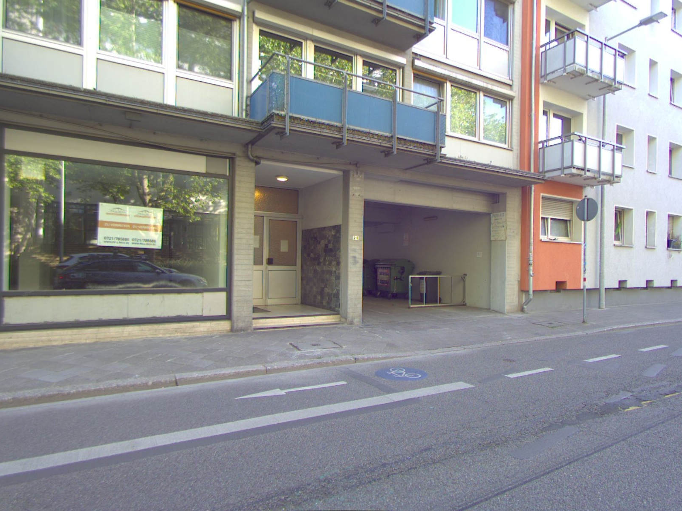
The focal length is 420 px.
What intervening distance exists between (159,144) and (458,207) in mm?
8031

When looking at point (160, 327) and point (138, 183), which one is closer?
point (160, 327)

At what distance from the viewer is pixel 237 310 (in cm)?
820

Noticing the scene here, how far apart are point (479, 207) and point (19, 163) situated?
1079cm

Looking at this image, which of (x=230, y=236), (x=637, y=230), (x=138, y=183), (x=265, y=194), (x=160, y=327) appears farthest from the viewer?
(x=637, y=230)

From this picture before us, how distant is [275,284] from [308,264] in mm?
1019

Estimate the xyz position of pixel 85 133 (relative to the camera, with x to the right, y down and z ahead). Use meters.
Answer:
(-4.28, -1.97, 7.10)

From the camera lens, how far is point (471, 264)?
43.6 feet

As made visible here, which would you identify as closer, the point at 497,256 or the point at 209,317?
the point at 209,317

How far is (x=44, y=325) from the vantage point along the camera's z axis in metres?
6.81

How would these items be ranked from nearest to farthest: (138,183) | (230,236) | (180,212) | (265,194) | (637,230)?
(230,236), (138,183), (265,194), (180,212), (637,230)

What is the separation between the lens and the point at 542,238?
12.6 meters

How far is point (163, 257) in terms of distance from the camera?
1758cm

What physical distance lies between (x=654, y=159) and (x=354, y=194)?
13.6 metres

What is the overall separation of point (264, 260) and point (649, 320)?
1056cm

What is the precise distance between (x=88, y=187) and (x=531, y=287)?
13.6 m

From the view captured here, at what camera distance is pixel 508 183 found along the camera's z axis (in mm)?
12140

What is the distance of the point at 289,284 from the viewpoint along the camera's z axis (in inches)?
452

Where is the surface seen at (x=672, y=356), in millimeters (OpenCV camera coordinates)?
(5570, 1634, 6967)

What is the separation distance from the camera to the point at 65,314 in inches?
274

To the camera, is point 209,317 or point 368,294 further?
point 368,294

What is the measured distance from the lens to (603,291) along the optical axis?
14.7m

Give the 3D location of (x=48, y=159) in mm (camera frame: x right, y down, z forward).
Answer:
(-4886, -1548, 7092)
